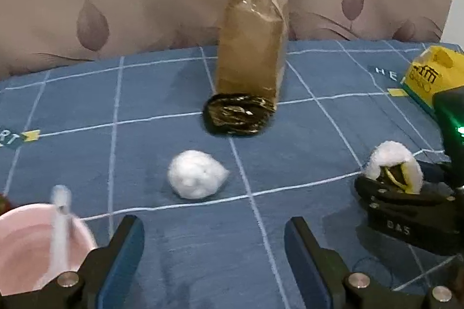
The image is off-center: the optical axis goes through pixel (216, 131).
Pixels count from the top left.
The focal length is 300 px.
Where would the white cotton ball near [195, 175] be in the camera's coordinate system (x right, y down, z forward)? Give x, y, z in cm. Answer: -1.4, 2.7, 23.3
